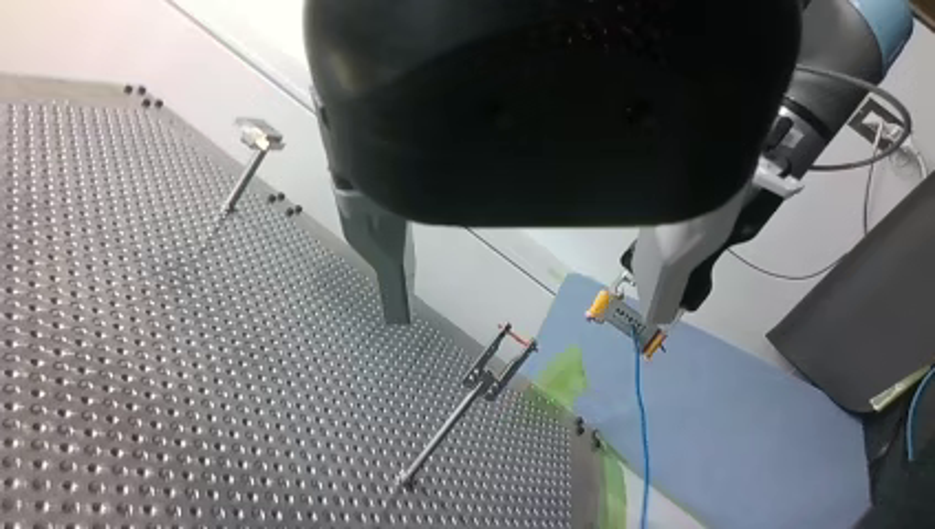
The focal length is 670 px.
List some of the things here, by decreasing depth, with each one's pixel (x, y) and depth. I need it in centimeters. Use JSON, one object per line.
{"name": "blue mat", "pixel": [737, 439], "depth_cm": 119.6}
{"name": "green tape", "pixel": [563, 380], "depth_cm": 97.3}
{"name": "green tape", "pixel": [611, 503], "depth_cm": 79.7}
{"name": "metal clamp stand", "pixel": [259, 135], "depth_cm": 73.4}
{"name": "metal clamp stand", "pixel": [477, 380], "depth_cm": 54.3}

